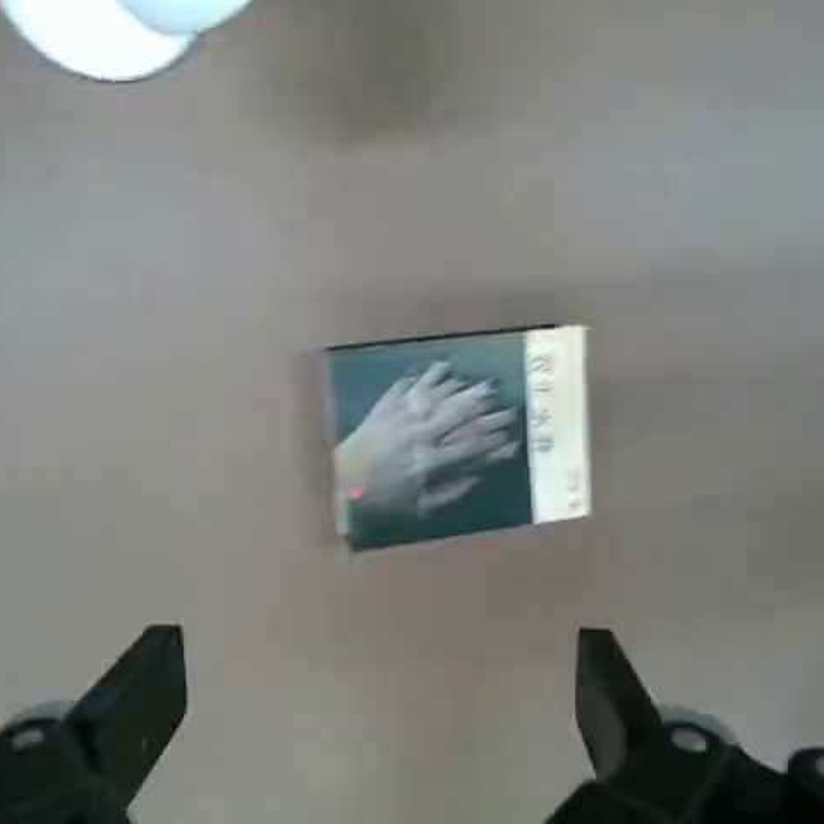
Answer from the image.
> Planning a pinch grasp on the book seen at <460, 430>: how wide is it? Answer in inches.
I'd estimate 8.4 in.
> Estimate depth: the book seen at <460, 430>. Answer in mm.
Roughly 536 mm.
